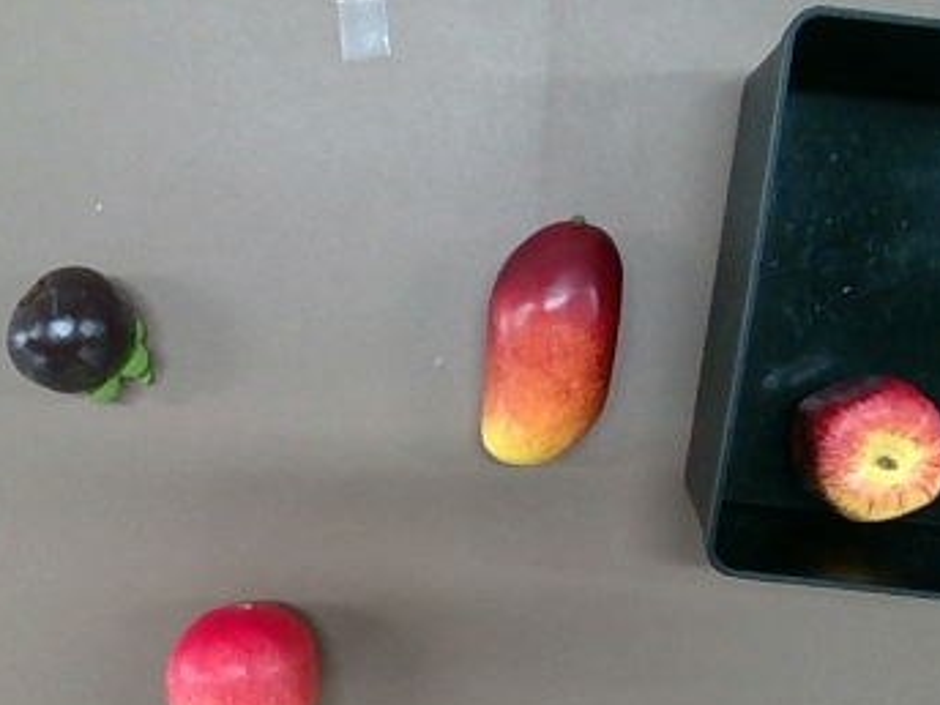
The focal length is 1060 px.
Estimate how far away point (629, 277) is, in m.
0.542
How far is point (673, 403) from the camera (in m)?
0.553
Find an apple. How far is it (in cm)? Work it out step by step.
Location: (867, 438)
Opposite edges: (871, 375), (871, 520)
Size in the image = 520 - 375 = 145 px
True size ≈ 7.0 cm
Depth = focal length * true size / size in the image = 1060 * 7.0 / 145 = 51.2 cm
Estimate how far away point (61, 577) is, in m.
0.583
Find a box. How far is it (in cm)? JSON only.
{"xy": [916, 233], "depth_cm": 53.3}
